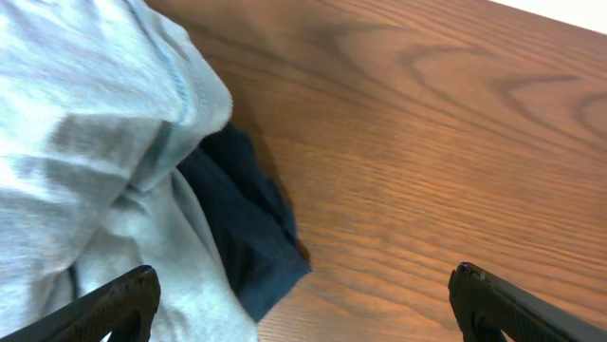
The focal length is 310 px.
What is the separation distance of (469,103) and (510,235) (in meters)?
0.139

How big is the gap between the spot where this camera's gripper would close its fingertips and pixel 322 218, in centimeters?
18.5

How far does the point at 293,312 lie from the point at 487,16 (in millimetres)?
367

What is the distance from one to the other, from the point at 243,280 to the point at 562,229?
0.321 m

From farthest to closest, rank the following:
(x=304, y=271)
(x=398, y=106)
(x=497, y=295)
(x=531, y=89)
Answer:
1. (x=531, y=89)
2. (x=398, y=106)
3. (x=304, y=271)
4. (x=497, y=295)

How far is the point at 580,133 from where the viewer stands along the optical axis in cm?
33.2

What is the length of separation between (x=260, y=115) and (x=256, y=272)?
0.139 meters

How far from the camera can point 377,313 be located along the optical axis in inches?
10.76

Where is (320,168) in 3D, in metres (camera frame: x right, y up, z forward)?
(0.013, 0.003, 0.286)

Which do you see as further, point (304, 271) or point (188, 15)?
point (188, 15)

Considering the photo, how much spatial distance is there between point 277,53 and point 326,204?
152mm

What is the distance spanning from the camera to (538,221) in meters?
0.309

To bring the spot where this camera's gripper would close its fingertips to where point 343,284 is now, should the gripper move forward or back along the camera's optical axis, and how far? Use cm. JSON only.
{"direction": "forward", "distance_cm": 17.8}

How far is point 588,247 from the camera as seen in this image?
12.29 inches

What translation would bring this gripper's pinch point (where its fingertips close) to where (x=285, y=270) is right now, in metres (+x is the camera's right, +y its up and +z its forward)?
(-0.015, -0.042, 0.142)

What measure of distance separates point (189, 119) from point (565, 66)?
1.324 ft

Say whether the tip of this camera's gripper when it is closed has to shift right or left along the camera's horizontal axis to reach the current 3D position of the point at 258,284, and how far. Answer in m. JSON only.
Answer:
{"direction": "left", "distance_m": 0.034}

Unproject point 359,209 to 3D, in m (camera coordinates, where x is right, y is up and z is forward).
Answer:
(0.049, -0.035, 0.285)

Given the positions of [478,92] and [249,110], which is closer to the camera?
[249,110]

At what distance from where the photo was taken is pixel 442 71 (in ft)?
1.048

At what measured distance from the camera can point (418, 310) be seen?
0.279 metres

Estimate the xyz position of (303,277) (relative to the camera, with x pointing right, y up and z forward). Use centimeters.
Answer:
(-0.3, -9.2, 26.8)

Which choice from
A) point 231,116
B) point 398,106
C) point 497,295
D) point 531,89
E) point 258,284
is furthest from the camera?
point 531,89

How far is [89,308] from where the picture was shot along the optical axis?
0.066 metres

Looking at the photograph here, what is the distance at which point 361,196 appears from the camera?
0.287 m

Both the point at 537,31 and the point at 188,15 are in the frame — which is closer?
the point at 188,15

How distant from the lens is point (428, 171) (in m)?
0.301
